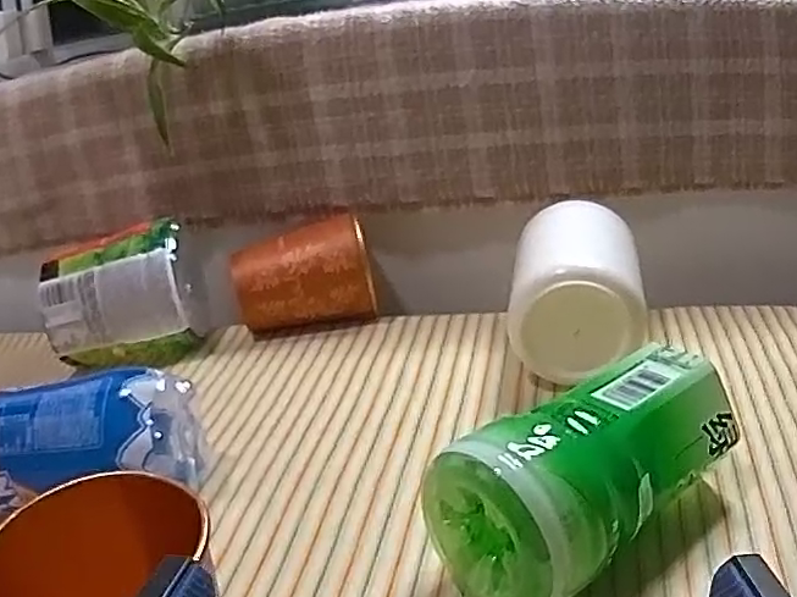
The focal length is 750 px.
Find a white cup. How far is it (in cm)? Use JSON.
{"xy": [576, 293], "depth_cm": 35.1}
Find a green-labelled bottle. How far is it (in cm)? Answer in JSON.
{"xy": [119, 291], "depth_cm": 41.6}
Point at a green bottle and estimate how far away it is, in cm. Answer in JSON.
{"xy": [576, 486], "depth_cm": 22.8}
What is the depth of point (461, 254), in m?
0.493
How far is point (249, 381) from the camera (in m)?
0.419
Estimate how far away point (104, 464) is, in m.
0.279
